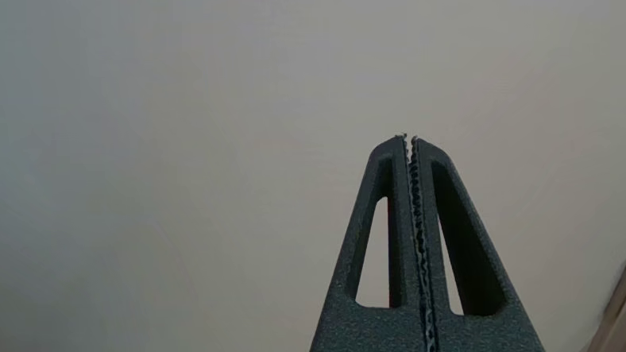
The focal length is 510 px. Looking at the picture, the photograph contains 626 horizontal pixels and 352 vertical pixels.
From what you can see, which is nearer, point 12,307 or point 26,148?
point 26,148

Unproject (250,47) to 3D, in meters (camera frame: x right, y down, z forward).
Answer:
(-0.059, -0.124, 0.500)

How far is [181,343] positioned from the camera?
0.782 metres

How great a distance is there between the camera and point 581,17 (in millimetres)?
461

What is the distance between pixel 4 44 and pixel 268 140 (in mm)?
266

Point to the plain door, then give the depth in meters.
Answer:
[244, 93], 0.530 meters

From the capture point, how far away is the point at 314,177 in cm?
58.9

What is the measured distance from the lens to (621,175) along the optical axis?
568 mm

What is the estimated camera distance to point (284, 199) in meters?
0.610

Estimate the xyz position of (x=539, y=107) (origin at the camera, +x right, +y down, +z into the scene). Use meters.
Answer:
(0.239, -0.072, 0.521)

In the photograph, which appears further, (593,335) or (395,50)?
(593,335)

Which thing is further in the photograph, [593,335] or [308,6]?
[593,335]

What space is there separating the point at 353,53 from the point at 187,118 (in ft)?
0.619

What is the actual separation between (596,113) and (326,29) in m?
0.301

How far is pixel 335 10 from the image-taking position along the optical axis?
18.66 inches

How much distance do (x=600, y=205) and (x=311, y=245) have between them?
1.187 feet

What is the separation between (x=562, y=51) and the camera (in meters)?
0.483

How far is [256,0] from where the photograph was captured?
47.3 centimetres
